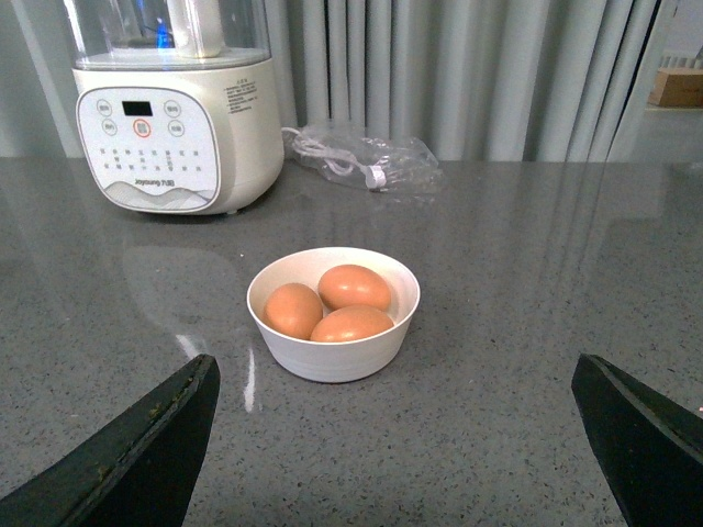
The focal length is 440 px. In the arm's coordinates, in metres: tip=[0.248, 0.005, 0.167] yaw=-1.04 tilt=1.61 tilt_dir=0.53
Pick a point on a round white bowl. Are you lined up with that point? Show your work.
Round white bowl: at (333, 352)
Where the gripper would land, going straight down: below the image
Error right in the image: about -0.023 m
Error up in the image: about 0.129 m
Image right, in the arm's axes = (cos(yaw), sin(yaw)) = (cos(-1.04), sin(-1.04)) = (0.506, -0.862)
Image up, in the arm's axes = (-sin(yaw), cos(yaw)) = (0.862, 0.506)
Move = error right * image right + error up * image up = -0.023 * (0.506, -0.862) + 0.129 * (0.862, 0.506) = (0.100, 0.085) m
Target = tip + move = (0.248, 0.005) + (0.100, 0.085) = (0.348, 0.090) m
Length of the move = sqrt(0.100^2 + 0.085^2) = 0.131 m
Lined up (within 0.02 m)? 0.131 >= 0.02, so no
